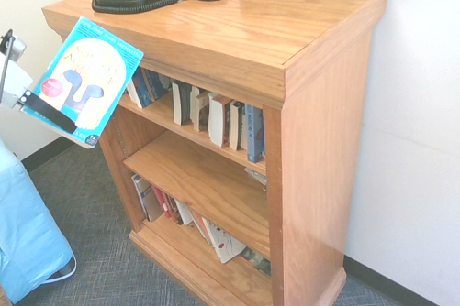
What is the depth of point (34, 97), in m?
0.58
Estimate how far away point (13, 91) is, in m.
0.50
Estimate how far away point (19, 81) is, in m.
0.51
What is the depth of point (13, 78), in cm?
50.2
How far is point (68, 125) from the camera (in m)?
0.61
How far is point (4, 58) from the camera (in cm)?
50.2
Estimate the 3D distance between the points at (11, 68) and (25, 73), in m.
0.02
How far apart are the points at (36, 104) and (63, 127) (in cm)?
5.9
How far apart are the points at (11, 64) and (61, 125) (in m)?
0.14
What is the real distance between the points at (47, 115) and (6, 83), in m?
0.11
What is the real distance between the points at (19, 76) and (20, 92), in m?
0.02
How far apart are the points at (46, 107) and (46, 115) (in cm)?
1.4
